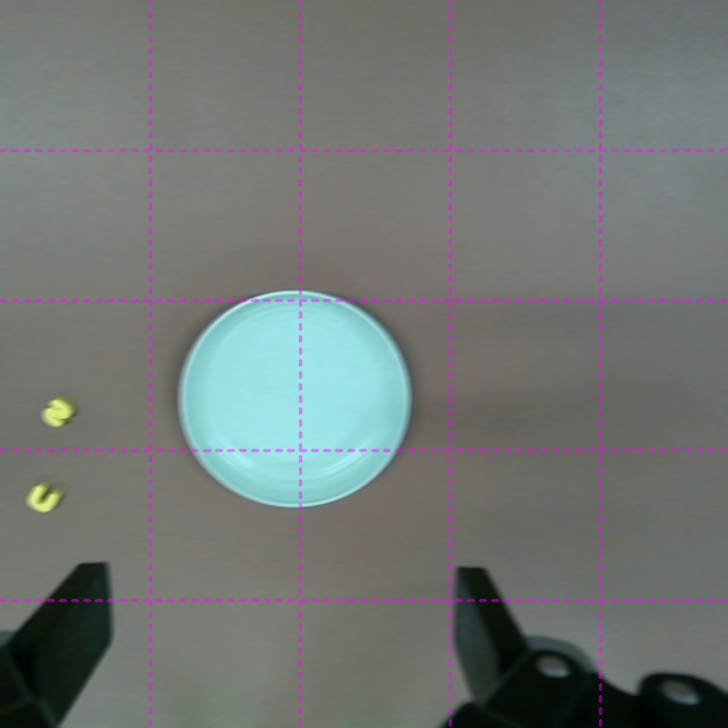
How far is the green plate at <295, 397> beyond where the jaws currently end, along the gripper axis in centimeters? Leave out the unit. 36.7
